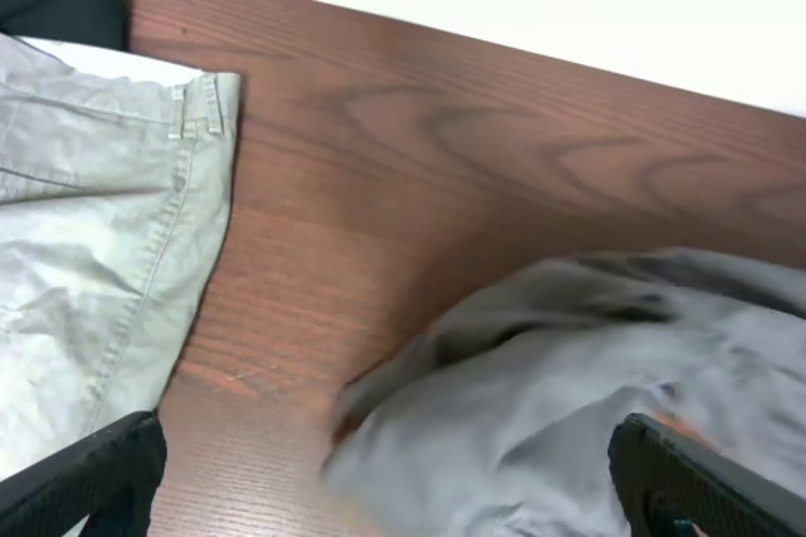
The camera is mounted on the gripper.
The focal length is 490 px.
whats the distance to the grey cloth located at <70, 163> from the gripper fingers
[centimeters] Digits only. -> 36.9
